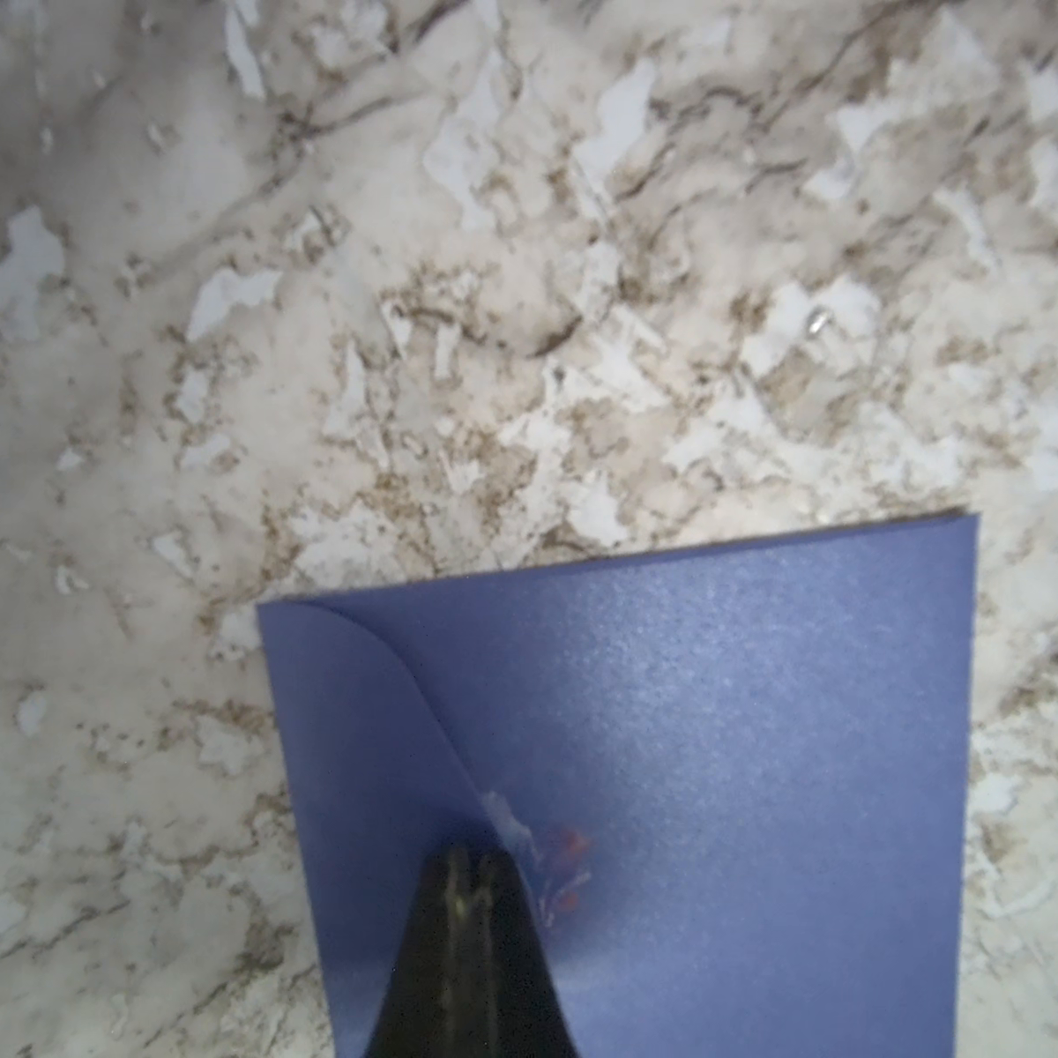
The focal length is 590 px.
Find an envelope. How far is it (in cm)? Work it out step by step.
Location: (680, 721)
Edge pixels: (304, 864), (965, 783)
Apparent size = √((965 - 304)² + (864 - 783)²) = 666 px
True size ≈ 10.9 cm
Depth = focal length · true size / apparent size = 590 · 10.9 / 666 = 9.7 cm
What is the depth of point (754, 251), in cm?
8.3
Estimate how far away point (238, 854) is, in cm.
9.7
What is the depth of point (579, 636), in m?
0.09
